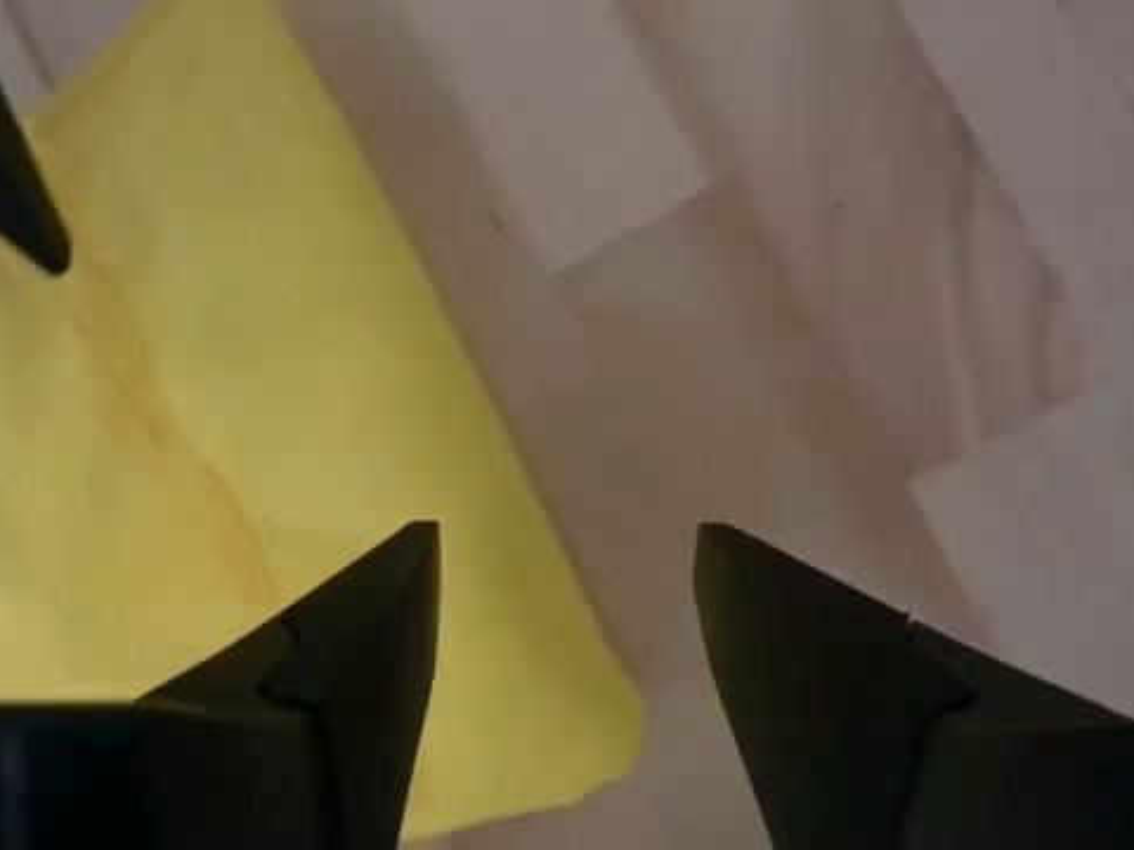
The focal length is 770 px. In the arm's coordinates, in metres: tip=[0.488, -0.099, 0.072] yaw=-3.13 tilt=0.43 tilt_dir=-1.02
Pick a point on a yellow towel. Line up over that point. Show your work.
Yellow towel: pixel (138, 435)
Spot straight below the gripper: (628, 519)
Error right in the image ~ -0.125 m
Error up in the image ~ 0.020 m
Image right, in the arm's axes = (cos(yaw), sin(yaw)) = (cos(-3.13), sin(-3.13)) = (-1.000, -0.012)
Image up, in the arm's axes = (-sin(yaw), cos(yaw)) = (0.012, -1.000)
Move = error right * image right + error up * image up = -0.125 * (-1.000, -0.012) + 0.020 * (0.012, -1.000) = (0.125, -0.018) m
New position = tip + move = (0.488, -0.099) + (0.125, -0.018) = (0.613, -0.117) m
Distance to move = sqrt(0.125**2 + (-0.018)**2) = 0.126 m
Lined up before moving (within 0.02 m)? 0.126 >= 0.02, so no
